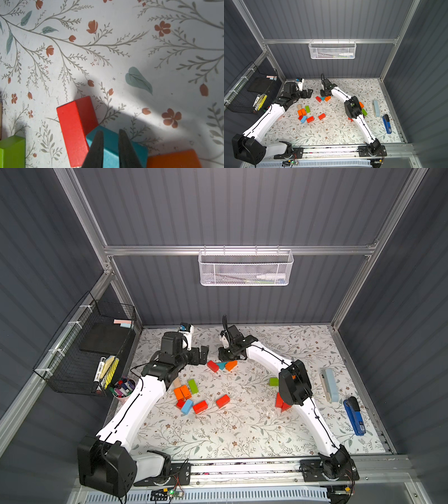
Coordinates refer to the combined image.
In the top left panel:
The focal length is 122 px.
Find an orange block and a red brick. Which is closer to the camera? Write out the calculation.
Orange block: at (175, 164), depth ≈ 9.8 cm
Red brick: at (75, 131), depth ≈ 12.1 cm
Depths: 9.8 < 12.1
Closer to the camera: orange block
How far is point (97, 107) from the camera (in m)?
0.145
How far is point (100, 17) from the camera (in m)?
0.147
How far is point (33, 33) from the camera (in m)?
0.191
